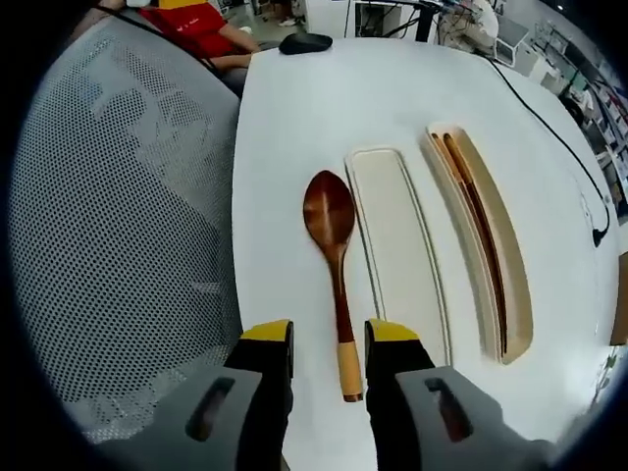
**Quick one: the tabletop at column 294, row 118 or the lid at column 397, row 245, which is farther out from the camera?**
the tabletop

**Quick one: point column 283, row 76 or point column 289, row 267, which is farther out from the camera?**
point column 283, row 76

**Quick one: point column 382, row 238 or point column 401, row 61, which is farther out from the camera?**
point column 401, row 61

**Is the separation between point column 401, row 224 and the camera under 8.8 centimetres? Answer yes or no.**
no

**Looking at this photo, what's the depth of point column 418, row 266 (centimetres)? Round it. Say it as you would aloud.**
fifteen centimetres

